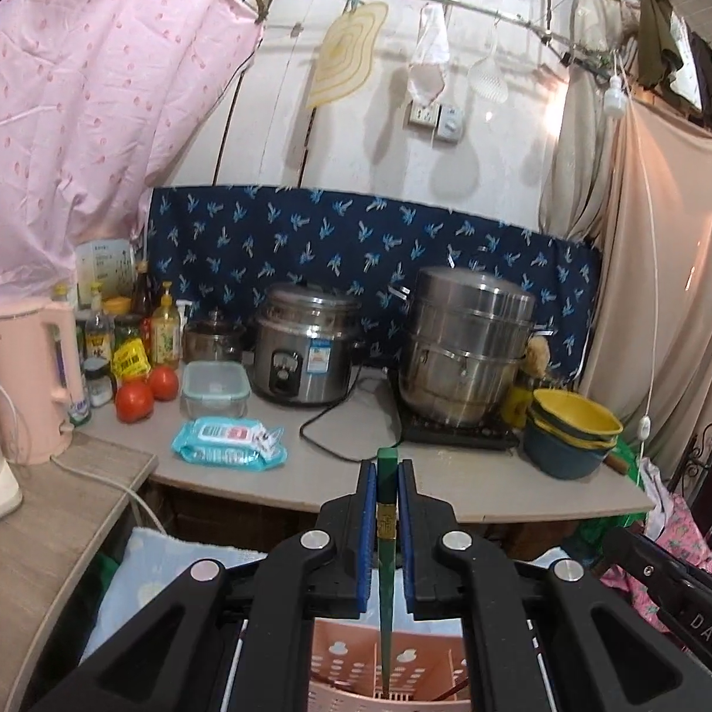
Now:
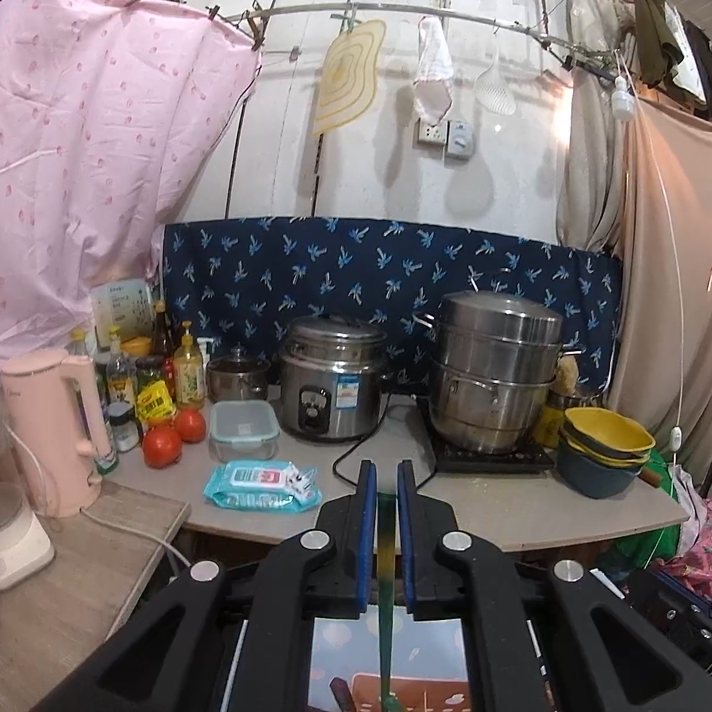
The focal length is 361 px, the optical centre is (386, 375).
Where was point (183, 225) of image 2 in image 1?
[171, 190]
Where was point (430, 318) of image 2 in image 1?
[406, 291]
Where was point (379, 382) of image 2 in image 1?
[351, 351]
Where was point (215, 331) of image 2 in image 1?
[195, 295]
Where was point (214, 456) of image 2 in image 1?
[184, 413]
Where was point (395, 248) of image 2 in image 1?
[377, 222]
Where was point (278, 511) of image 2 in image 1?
[243, 468]
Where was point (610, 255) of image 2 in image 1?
[590, 247]
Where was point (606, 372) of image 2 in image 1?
[578, 359]
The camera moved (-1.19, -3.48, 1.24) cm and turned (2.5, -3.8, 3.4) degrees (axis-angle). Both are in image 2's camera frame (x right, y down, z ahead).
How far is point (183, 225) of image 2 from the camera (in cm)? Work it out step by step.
Same point in image 1: (171, 190)
Lens distortion: too large to triangulate
Estimated depth: about 89.8 cm
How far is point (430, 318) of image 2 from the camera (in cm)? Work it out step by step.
Same point in image 1: (406, 291)
Lens distortion: small
Without the rotation = (406, 291) rotated by (-2.5, 3.8, -3.4) degrees = (425, 305)
Disparity in y = 305 - 318 = -13 px
Pixels from centre = 305 - 375 = -70 px
Depth = (focal length * move down - pixels from centre * move ahead) / disparity = (361 * (-3.48) - (-70) * 1.24) / (-13) = (-1256.28 - (-86.8)) / (-13) = -1169.48 / (-13) = 90.0 cm
